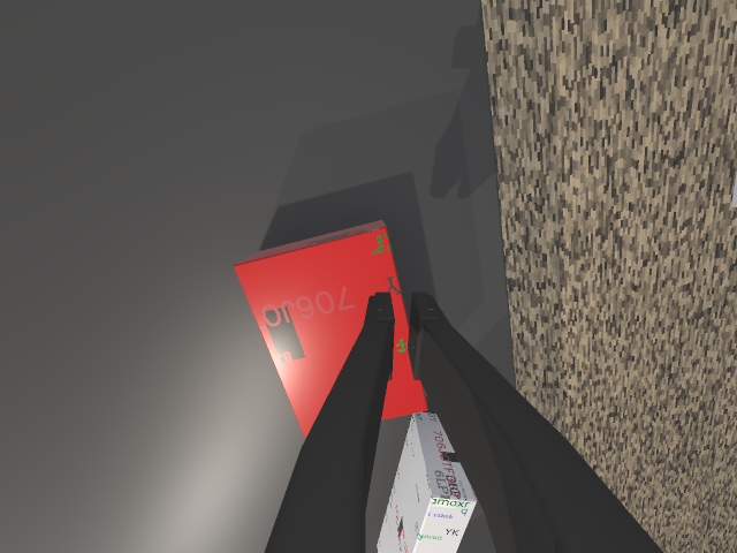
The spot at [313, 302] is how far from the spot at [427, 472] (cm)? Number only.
12

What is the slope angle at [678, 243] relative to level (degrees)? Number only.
0

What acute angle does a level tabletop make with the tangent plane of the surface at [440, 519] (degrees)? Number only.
0

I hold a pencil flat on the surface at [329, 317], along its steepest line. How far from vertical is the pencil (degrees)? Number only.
90

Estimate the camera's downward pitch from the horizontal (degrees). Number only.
73

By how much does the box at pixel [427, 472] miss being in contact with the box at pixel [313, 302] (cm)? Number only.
3

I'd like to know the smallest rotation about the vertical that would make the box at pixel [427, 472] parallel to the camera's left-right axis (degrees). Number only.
80

